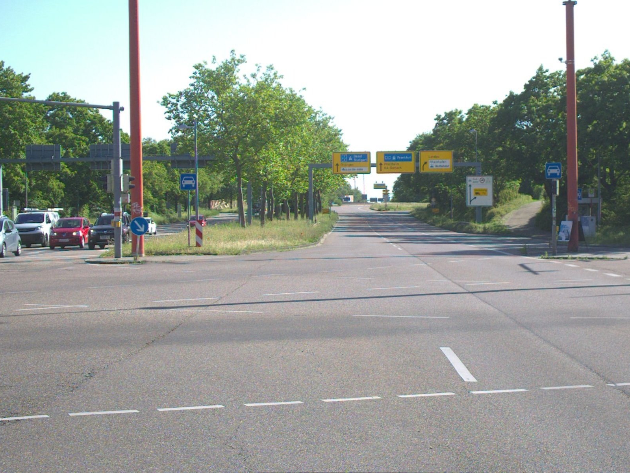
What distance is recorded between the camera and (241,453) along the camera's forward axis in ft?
29.2

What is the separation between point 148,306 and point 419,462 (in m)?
14.0

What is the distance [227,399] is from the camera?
11.4 metres

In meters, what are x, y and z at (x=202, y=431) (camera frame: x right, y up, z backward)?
(-0.82, -1.41, -9.84)

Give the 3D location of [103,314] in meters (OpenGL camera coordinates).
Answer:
(-3.20, -1.18, -20.52)

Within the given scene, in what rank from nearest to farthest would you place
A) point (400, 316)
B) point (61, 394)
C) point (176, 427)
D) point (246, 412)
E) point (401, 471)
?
point (401, 471), point (176, 427), point (246, 412), point (61, 394), point (400, 316)

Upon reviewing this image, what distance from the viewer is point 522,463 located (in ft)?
28.0

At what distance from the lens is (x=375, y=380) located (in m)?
12.7

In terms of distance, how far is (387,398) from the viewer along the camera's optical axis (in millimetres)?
11586

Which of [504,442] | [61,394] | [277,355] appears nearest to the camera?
[504,442]

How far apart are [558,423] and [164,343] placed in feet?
22.2

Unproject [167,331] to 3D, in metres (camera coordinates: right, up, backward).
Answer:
(-1.93, -1.24, -17.72)

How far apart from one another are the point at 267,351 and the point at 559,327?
17.0 feet

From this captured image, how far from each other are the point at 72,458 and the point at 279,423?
6.61 ft

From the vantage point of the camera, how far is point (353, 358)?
14.5 meters

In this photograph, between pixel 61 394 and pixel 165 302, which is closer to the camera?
pixel 61 394

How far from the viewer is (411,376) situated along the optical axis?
1299 centimetres

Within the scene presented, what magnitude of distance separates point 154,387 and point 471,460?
14.1 ft

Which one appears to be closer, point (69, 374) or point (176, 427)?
point (176, 427)

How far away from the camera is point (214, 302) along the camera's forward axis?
75.9ft

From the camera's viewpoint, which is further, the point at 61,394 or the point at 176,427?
the point at 61,394

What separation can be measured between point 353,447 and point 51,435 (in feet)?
7.20

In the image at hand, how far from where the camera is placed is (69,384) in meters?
12.3
